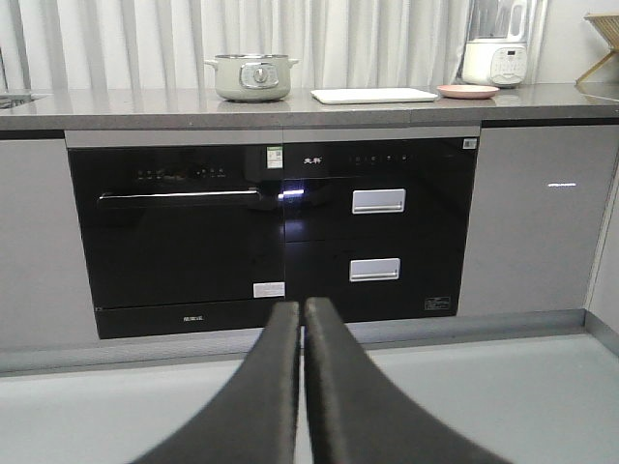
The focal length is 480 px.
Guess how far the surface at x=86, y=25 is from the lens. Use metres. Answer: 1.80
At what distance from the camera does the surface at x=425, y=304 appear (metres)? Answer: 1.61
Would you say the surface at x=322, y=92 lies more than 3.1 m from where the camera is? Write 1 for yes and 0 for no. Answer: 0
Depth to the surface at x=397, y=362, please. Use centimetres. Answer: 157
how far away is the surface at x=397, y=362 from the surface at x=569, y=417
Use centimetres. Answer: 49
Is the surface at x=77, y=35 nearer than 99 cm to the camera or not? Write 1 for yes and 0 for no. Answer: 0
